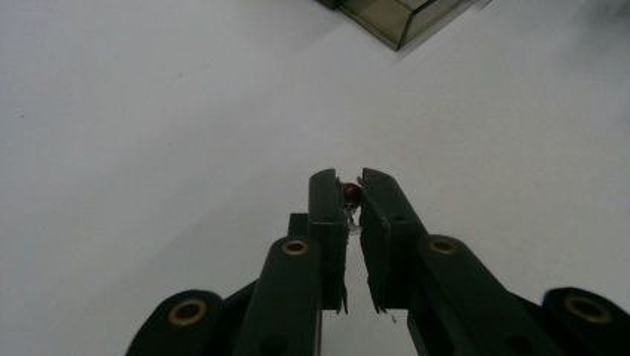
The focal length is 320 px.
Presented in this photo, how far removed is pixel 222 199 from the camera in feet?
0.547

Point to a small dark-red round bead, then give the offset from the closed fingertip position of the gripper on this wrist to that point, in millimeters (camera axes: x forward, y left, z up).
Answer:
(352, 192), offset (-23, -1, 4)

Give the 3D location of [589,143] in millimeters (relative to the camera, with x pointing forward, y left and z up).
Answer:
(200, -171, 22)

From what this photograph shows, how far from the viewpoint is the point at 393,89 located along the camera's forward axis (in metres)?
0.213

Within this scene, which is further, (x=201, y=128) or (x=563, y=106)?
(x=563, y=106)

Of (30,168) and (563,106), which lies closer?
(30,168)

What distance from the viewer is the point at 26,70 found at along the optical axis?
202mm

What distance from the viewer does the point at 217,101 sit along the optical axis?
7.84 inches

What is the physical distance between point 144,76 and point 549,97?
26.9cm

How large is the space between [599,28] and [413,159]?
21.8 cm

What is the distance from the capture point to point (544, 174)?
0.611ft

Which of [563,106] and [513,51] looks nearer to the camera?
[563,106]

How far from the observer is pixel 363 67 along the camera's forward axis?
0.221 metres

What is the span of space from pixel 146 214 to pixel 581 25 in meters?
0.348

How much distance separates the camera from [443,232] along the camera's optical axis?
6.50 inches

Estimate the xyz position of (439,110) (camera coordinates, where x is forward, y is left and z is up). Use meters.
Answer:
(0.206, -0.079, 0.044)

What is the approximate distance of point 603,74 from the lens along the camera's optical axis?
23.3 cm

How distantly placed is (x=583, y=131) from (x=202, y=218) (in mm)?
237
